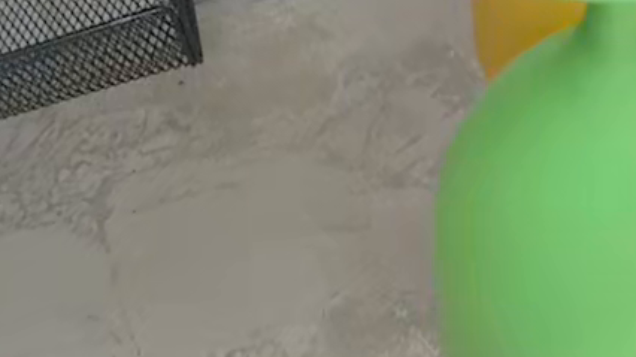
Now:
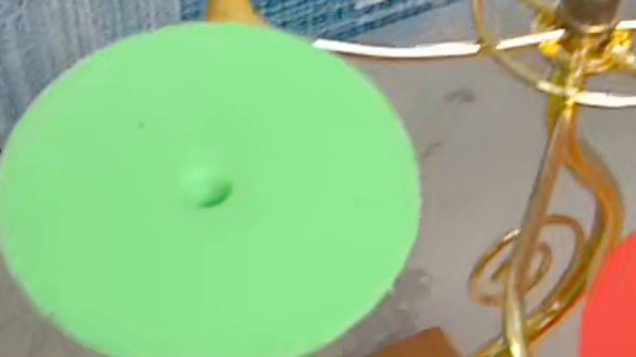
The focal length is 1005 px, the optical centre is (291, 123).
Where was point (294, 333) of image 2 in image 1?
out of view
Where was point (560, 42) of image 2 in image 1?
out of view
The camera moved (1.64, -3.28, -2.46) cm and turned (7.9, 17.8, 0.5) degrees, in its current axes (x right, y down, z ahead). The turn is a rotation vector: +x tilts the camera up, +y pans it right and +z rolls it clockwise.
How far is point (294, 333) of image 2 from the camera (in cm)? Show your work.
Match in image 1: out of view, so can't triangulate
Depth ≈ 16.1 cm
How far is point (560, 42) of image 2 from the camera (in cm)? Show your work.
Match in image 1: out of view, so can't triangulate
Depth ≈ 25.2 cm
